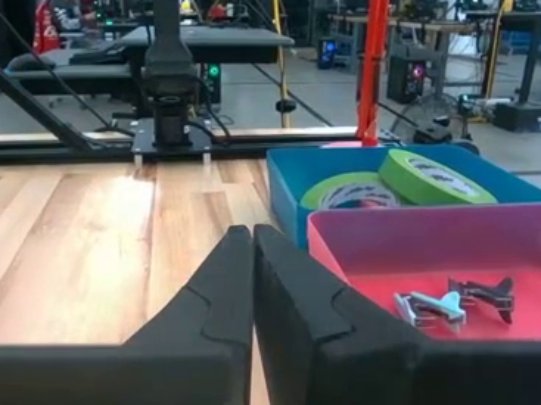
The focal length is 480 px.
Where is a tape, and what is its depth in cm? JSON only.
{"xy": [351, 190], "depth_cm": 54.4}
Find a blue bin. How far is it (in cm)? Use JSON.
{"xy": [302, 167], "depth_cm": 59.6}
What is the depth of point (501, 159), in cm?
338.0
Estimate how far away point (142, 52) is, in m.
1.266
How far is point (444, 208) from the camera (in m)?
0.432
